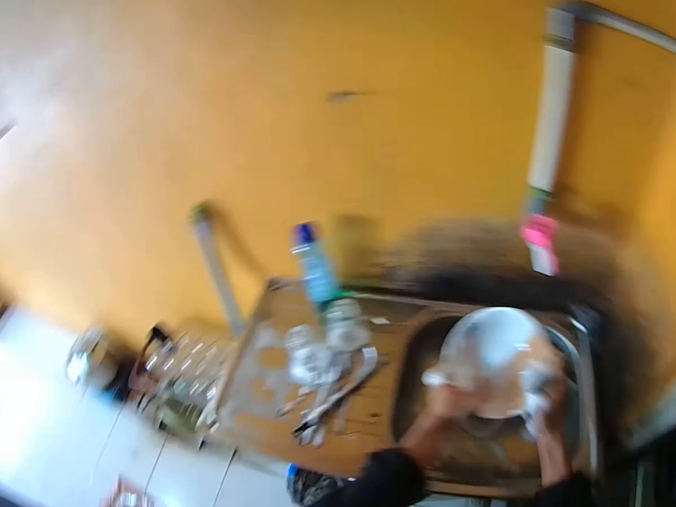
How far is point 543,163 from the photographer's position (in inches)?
17.02

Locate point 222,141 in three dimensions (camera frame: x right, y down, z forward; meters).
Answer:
(-0.215, -0.210, 0.603)

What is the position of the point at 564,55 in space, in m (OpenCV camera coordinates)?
(0.276, -0.260, 0.318)

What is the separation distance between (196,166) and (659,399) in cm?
92.1

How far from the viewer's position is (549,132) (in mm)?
396

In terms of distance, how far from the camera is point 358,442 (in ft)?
1.66

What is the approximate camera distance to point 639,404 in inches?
13.85

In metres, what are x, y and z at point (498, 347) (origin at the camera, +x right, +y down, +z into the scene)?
(0.232, 0.132, 0.452)

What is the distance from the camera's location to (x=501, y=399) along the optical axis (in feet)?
1.42

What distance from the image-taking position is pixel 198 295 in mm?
1143

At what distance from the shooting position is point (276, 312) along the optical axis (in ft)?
2.49

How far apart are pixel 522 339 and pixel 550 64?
0.37 meters

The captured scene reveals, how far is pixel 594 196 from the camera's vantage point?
43.3 cm

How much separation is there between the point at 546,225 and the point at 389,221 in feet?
0.88

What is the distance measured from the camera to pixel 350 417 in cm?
55.0

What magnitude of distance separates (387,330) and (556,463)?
0.42 metres

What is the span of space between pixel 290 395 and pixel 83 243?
3.488ft
